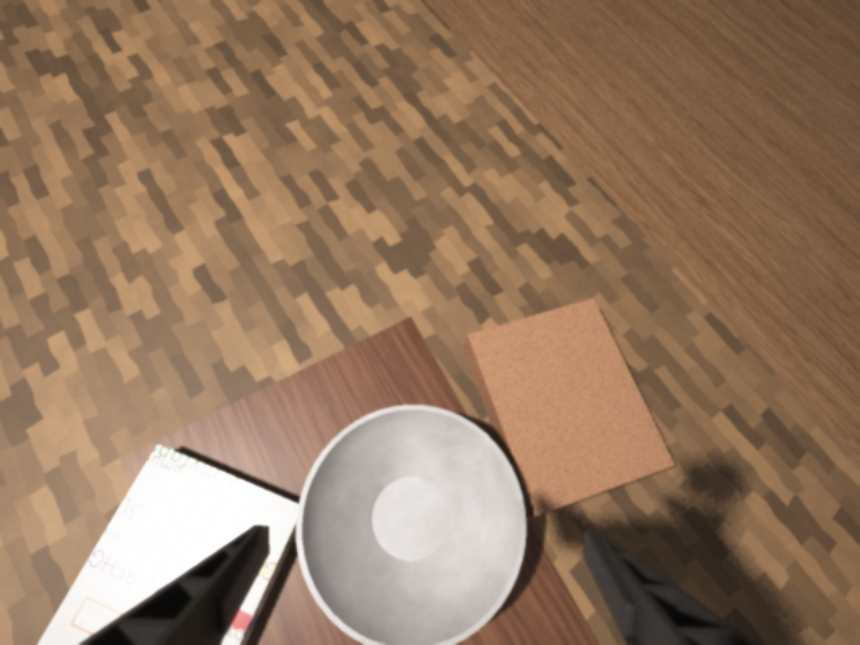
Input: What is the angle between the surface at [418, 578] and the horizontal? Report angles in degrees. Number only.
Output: 44
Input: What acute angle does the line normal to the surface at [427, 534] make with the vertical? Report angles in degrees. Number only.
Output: 0
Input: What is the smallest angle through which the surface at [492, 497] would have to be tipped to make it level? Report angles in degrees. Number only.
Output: 50
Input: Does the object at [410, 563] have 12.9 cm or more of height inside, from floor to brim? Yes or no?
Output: No.
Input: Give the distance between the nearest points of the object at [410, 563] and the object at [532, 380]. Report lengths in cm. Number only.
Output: 2.2
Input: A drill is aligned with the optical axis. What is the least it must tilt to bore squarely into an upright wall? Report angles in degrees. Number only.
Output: 68
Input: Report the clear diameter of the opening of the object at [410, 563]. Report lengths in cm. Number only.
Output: 19.3
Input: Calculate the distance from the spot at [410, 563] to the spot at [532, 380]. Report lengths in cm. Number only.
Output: 21.9
